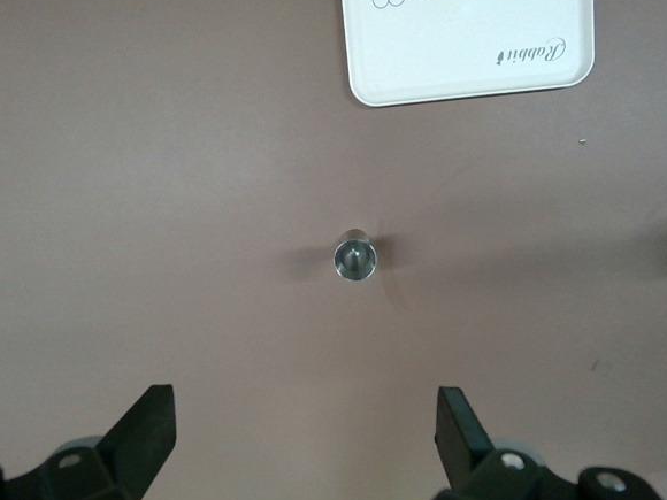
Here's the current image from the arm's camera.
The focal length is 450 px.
- 30 cm: is pixel 626,54 farther than that from the camera? (Y/N)
- Y
- Tell me the distance from the viewpoint to pixel 361,230. Give it in cm.
- About 60.6 cm
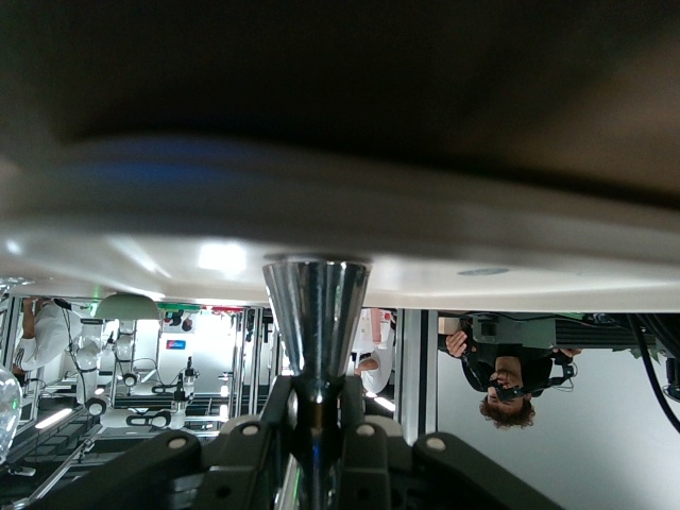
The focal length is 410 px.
- 5 cm: is pixel 557,248 farther than that from the camera? (Y/N)
- Y
- Tell me the distance from the viewpoint to pixel 476,493. Give it in cm.
- About 9.2 cm
